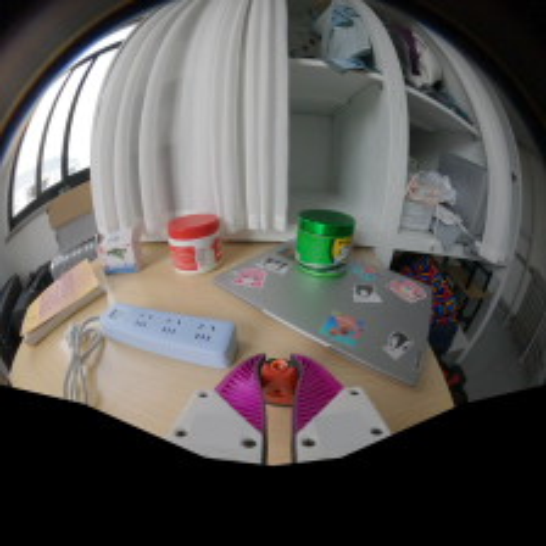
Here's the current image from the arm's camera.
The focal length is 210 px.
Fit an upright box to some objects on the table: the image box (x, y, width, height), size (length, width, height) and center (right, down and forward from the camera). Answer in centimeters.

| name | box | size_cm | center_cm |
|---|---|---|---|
| blue power strip | [100, 305, 136, 63] | [18.2, 4.4, 3.3] | [-12.9, 7.3, 21.2] |

